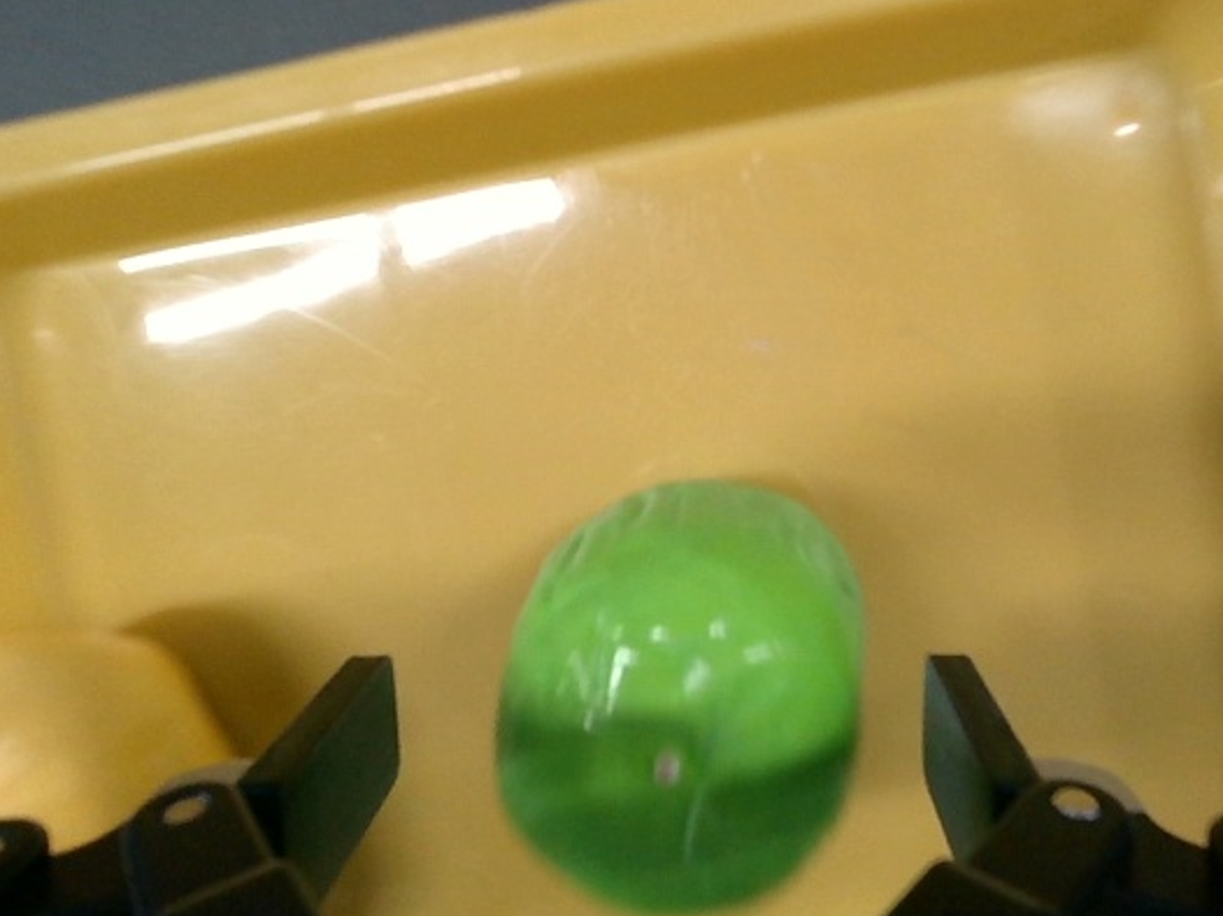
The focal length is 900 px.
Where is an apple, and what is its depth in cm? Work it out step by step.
Location: (682, 682)
Edge pixels: (503, 685), (858, 709)
Apparent size = sqrt((858 - 503)^2 + (709 - 685)^2) = 356 px
Physical size ≈ 6.2 cm
Distance = focal length * physical size / apparent size = 900 * 6.2 / 356 = 15.7 cm
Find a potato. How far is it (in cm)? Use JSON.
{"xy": [56, 731], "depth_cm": 17.1}
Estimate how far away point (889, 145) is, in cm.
20.4
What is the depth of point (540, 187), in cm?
20.9
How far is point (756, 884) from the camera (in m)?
0.147
